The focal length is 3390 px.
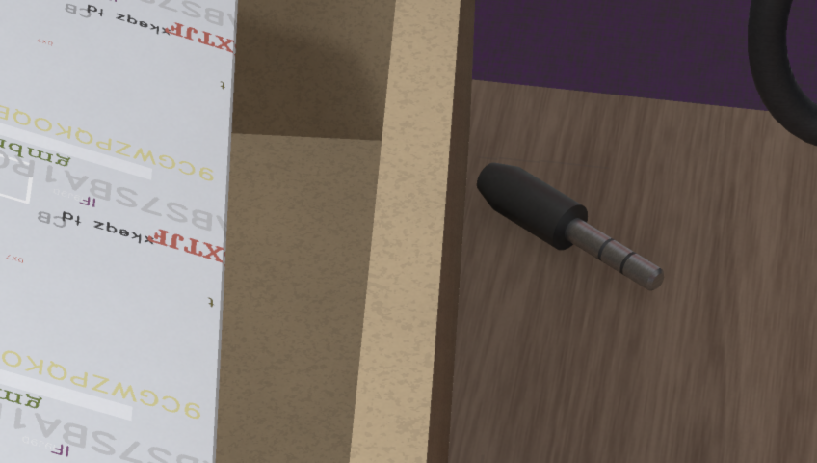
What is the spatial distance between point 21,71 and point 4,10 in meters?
0.021

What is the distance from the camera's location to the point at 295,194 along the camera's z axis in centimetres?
87.7

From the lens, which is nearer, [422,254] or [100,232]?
[422,254]

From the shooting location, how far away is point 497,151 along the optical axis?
2.949 feet

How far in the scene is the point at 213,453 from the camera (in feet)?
1.955

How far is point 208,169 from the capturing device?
0.668 m

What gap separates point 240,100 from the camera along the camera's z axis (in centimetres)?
89.1

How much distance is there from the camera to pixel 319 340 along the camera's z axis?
32.68 inches

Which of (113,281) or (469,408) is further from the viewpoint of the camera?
(469,408)

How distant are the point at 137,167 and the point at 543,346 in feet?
0.656

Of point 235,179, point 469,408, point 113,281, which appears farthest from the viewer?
point 235,179

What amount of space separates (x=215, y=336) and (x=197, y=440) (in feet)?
0.105

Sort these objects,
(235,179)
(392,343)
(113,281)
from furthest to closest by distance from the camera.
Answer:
1. (235,179)
2. (113,281)
3. (392,343)

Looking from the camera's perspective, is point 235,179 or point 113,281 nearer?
point 113,281

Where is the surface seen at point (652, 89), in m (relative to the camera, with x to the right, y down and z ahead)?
(0.173, -0.101, 2.400)

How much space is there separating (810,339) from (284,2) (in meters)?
0.160

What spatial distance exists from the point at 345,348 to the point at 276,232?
4.9 centimetres

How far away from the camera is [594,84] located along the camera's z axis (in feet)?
7.883

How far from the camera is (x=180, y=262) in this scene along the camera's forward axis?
0.639 m

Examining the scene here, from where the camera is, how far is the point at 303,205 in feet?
2.865

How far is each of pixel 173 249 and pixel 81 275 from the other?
0.024 metres

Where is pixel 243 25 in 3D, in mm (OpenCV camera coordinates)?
(-43, -53, 877)

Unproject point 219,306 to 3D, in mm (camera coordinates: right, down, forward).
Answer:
(-35, 14, 632)
